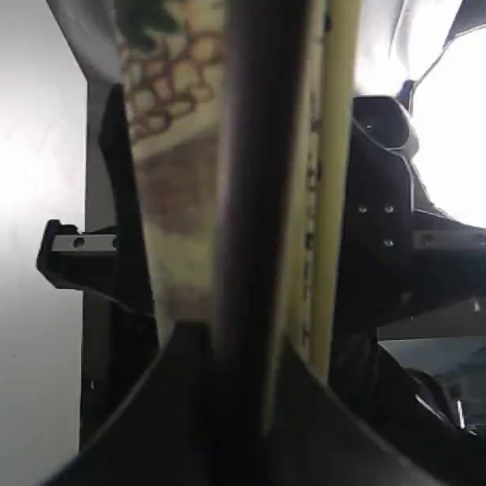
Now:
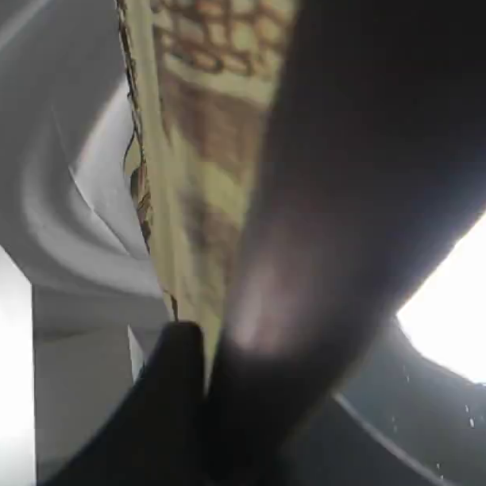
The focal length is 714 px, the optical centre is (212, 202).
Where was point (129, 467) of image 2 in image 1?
on the gripper
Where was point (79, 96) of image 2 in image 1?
out of view
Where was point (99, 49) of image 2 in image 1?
out of view
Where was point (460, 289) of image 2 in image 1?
out of view
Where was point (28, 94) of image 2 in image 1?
out of view
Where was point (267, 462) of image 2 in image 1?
on the gripper
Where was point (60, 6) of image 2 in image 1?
out of view
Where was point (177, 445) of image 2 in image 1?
on the gripper
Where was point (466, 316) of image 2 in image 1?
out of view
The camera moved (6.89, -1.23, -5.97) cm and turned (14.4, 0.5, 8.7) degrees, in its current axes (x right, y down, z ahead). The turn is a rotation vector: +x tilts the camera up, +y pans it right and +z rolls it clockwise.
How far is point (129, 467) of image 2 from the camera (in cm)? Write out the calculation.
In image 1: it moves with the camera, so can't triangulate
Depth by eye ≈ 7.3 cm
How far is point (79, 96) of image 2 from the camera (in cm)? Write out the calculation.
In image 1: out of view, so can't triangulate
Depth by eye ≈ 170.1 cm
